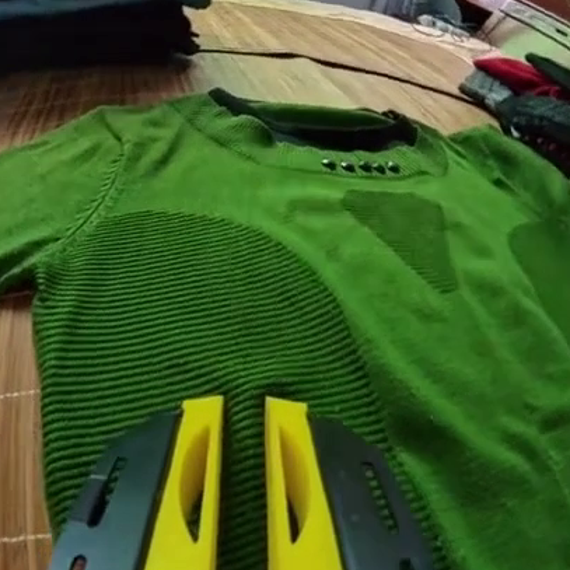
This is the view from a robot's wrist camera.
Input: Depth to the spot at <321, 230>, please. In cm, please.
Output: 29.0 cm
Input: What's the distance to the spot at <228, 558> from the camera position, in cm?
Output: 12.6 cm
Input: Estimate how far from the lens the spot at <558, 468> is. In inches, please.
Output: 7.6 in
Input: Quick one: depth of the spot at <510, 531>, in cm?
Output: 15.8 cm
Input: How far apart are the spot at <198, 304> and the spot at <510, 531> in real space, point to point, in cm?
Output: 20.5 cm
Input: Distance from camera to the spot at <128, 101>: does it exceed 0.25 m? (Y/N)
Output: Y
